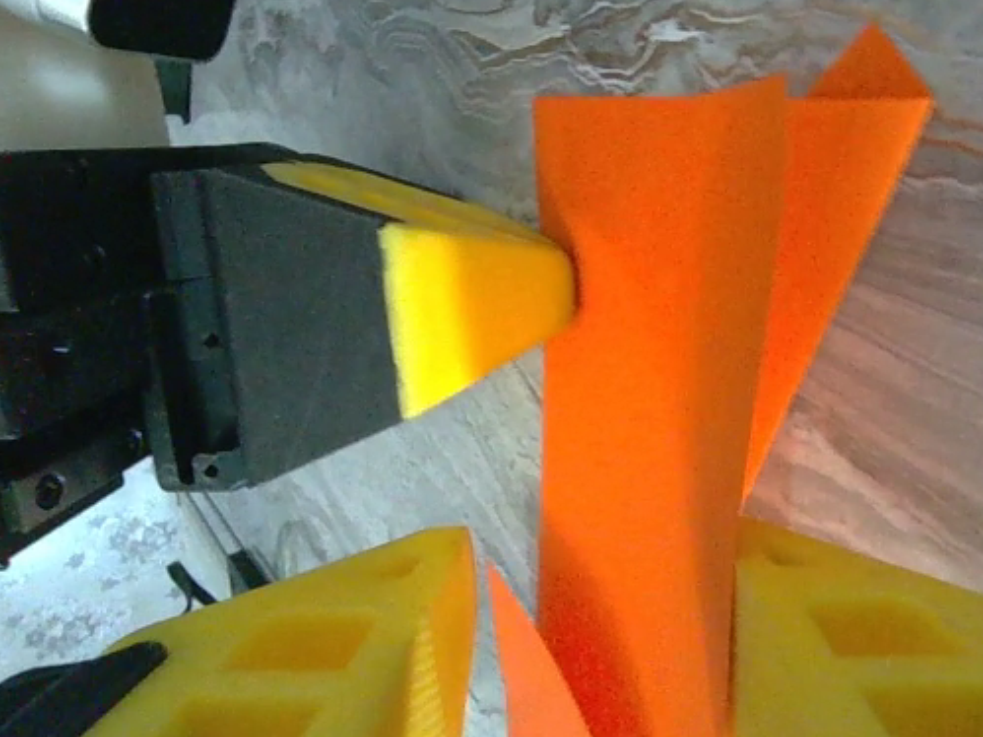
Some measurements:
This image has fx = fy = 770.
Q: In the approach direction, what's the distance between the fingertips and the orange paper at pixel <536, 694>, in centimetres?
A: About 5.8 centimeters.
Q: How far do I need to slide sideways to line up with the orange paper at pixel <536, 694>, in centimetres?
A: 1.2 centimeters left.
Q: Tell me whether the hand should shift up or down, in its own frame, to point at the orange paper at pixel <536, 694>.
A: Down.
